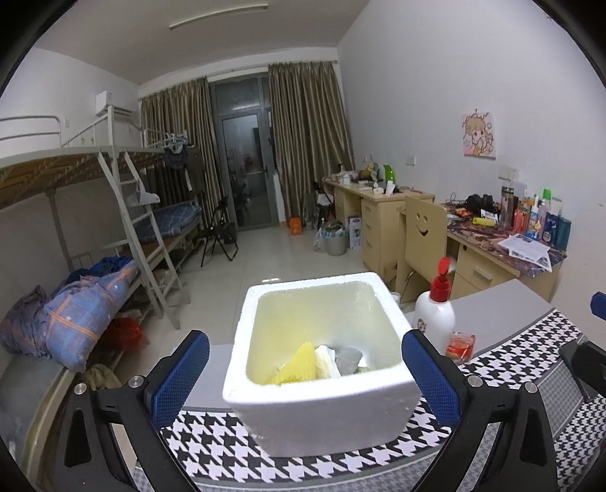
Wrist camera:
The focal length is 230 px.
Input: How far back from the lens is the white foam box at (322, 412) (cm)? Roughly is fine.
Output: around 16 cm
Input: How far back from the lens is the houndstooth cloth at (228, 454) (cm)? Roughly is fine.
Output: around 22 cm
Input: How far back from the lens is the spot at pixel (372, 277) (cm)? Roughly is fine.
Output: around 30 cm
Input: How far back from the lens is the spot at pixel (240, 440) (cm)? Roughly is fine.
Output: around 24 cm
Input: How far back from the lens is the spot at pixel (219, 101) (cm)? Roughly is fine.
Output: around 285 cm
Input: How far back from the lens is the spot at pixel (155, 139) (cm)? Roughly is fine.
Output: around 271 cm
